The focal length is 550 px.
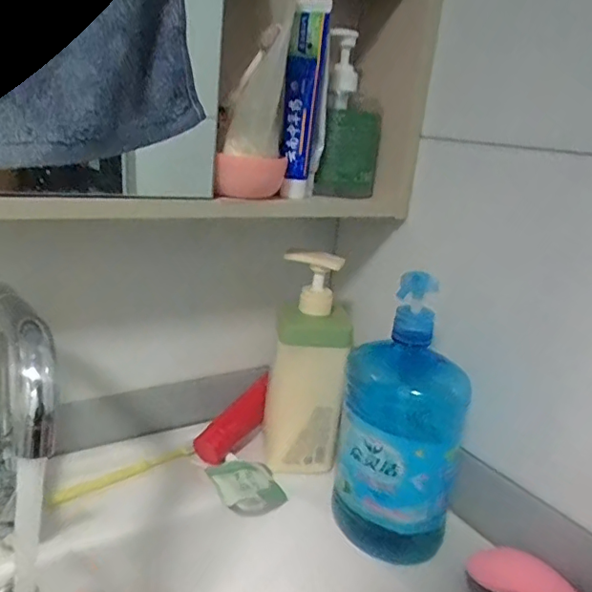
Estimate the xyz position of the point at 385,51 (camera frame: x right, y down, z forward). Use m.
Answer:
(0.093, -0.254, 0.567)

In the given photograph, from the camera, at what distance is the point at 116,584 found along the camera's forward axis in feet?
1.59

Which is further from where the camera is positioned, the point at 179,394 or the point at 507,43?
the point at 179,394

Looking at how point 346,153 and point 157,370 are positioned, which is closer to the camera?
point 346,153

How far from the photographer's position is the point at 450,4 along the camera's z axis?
54.4 cm

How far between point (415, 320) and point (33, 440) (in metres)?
0.30

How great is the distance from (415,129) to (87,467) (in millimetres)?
484

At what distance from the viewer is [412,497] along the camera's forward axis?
1.550 feet

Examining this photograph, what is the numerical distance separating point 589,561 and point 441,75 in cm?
51.7

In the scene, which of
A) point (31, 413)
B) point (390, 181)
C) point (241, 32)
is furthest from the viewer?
point (390, 181)

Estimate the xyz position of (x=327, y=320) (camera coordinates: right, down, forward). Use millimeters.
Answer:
(33, 26, 585)

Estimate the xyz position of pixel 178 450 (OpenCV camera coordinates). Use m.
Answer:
(-0.133, 0.174, 0.616)

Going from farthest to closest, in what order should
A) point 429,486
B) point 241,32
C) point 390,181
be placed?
point 390,181 > point 241,32 > point 429,486

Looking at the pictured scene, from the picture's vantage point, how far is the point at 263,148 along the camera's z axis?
465 mm

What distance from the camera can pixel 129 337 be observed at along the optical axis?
23.86 inches

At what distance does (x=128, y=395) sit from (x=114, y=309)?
0.10 m

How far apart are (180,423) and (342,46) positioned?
1.494 feet

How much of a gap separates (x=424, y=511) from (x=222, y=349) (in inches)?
11.37

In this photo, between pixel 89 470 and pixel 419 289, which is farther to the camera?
pixel 89 470

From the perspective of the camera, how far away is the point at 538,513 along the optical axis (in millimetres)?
495

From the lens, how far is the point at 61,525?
0.49m

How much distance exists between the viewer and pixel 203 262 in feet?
2.05

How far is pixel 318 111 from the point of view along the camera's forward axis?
0.51m
